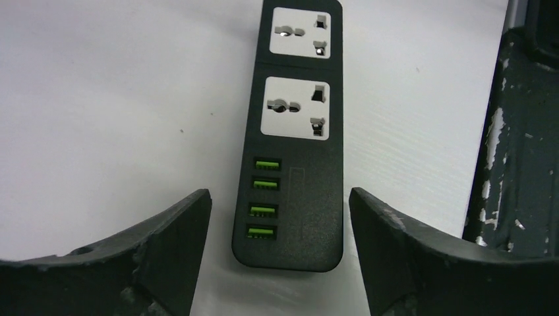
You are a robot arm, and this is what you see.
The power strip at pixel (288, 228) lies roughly 2.8 centimetres from the fingertips.
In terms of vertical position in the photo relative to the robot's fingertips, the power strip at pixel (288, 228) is further down.
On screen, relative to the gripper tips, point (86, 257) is lower.
